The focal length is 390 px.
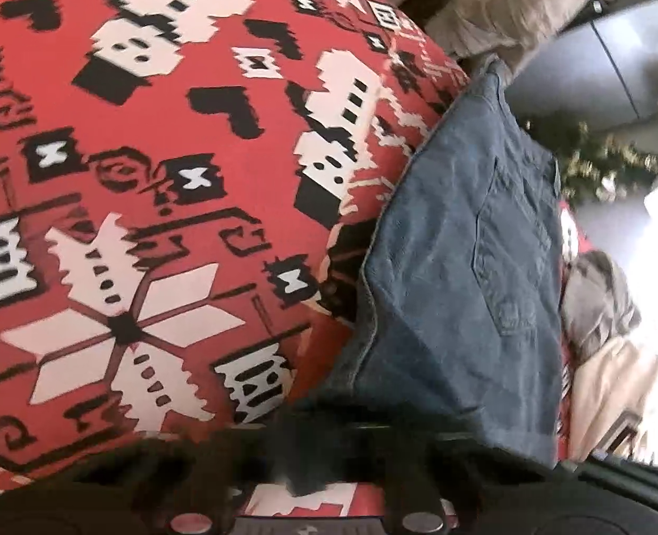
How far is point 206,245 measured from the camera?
0.172 metres

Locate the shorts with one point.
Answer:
(467, 267)

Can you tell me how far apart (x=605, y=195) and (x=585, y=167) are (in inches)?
5.45

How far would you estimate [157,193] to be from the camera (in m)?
0.161

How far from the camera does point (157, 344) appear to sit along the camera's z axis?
0.150 metres

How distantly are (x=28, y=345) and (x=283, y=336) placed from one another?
0.388ft

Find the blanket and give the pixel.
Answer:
(98, 188)

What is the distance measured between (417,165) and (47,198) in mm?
214

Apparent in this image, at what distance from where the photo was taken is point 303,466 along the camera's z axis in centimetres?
9.1

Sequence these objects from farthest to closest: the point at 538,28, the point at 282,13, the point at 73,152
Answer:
the point at 538,28, the point at 282,13, the point at 73,152

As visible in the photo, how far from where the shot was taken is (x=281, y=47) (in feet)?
0.727

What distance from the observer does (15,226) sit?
11.9cm

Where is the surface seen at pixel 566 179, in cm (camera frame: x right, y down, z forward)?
(94.2, -37.7, 133.7)

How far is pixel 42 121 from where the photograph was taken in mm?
130

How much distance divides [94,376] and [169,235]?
6.8 centimetres

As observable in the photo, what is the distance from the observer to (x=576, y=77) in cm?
120.2

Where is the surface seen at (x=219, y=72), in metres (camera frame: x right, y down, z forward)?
(-0.058, -0.109, 0.191)

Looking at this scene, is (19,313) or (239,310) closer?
(19,313)

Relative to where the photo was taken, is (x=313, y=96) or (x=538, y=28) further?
(x=538, y=28)
